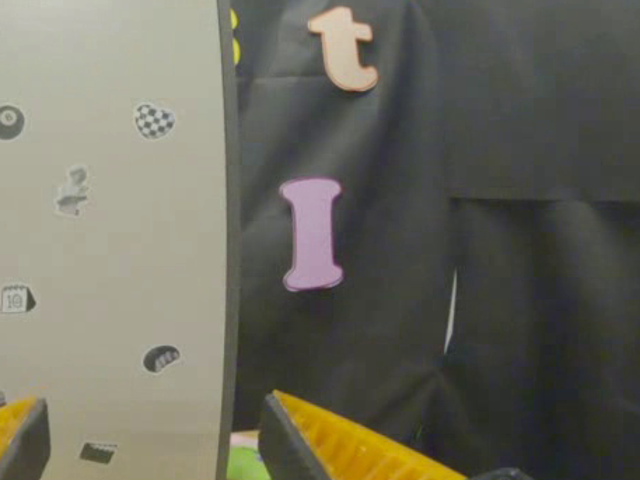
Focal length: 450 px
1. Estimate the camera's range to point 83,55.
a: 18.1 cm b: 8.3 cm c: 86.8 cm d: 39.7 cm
d
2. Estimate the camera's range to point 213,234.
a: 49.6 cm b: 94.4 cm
a
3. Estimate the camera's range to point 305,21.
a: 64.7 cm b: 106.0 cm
b
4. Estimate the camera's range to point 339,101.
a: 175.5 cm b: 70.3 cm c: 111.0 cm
c
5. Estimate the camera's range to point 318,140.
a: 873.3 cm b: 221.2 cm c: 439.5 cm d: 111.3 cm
d
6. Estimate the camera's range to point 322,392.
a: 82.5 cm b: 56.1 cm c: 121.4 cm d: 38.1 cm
c
